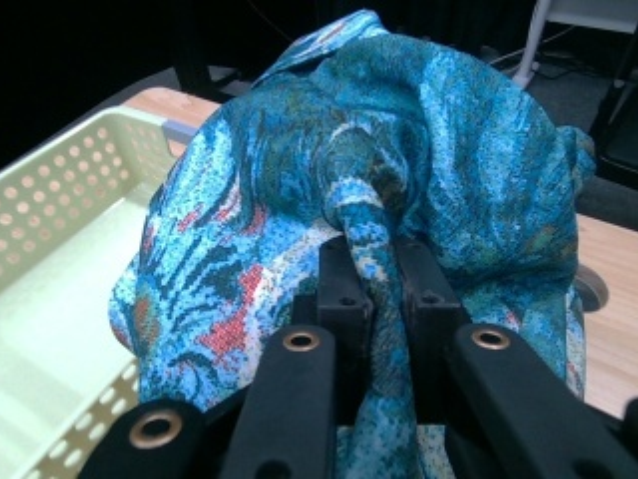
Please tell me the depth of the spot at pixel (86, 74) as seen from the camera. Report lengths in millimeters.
Depth: 1593 millimeters.
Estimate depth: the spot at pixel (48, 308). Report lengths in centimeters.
The depth is 34.8 centimeters.
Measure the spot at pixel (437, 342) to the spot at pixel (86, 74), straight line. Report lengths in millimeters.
Approximately 1854 millimeters.
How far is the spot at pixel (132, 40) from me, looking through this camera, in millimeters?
1693 millimeters from the camera.
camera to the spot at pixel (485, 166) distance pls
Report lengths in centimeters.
Somewhere near 11.0 centimeters.
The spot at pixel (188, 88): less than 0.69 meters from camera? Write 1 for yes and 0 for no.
0
